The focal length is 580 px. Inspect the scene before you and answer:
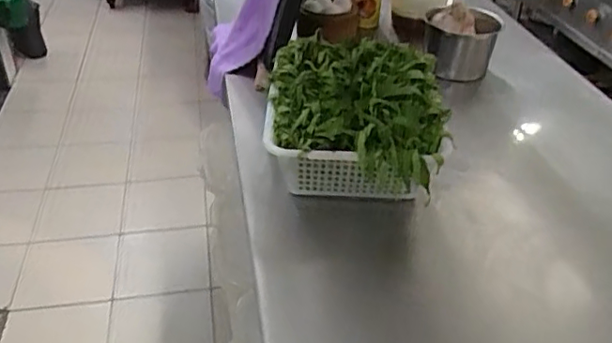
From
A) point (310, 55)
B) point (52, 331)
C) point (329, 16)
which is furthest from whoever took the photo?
point (52, 331)

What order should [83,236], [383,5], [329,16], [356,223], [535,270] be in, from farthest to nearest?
[83,236]
[383,5]
[329,16]
[356,223]
[535,270]

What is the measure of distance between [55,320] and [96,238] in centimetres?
39.6

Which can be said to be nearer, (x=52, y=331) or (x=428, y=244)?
(x=428, y=244)

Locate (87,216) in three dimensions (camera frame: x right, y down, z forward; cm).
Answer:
(-81.8, 16.7, 215.4)

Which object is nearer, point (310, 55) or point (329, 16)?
point (310, 55)

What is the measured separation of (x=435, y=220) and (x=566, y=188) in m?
0.267

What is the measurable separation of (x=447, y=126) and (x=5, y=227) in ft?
5.654

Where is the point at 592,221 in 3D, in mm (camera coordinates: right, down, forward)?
(443, 78, 889)

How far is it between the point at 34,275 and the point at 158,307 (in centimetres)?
42.0

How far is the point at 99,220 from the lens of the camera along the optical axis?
2130 mm

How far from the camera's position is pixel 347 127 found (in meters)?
0.800

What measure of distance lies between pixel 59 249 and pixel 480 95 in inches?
59.41

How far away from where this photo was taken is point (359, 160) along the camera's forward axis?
30.81 inches

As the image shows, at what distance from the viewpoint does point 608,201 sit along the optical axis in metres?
0.903

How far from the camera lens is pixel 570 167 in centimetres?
94.8

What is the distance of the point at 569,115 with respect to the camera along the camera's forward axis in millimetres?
1022

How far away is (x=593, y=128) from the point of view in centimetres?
97.8

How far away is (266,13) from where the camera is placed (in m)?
1.119

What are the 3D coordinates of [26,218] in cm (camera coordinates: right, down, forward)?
(-102.1, 17.3, 210.3)

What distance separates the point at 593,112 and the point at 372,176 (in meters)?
0.466

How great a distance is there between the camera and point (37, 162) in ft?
7.881

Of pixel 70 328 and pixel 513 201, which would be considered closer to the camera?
pixel 513 201
